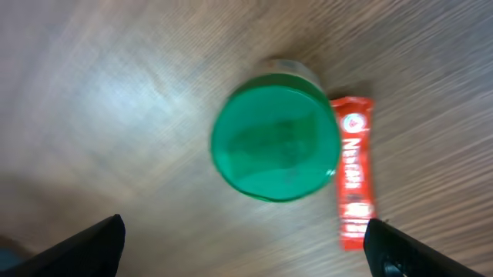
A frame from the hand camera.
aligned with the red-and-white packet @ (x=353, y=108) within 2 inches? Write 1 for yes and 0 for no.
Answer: 0
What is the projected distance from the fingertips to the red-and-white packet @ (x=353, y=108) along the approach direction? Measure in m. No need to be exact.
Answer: 0.11
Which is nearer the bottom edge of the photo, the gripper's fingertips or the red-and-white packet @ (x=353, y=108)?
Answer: the gripper's fingertips
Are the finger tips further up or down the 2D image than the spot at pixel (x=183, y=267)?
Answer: up
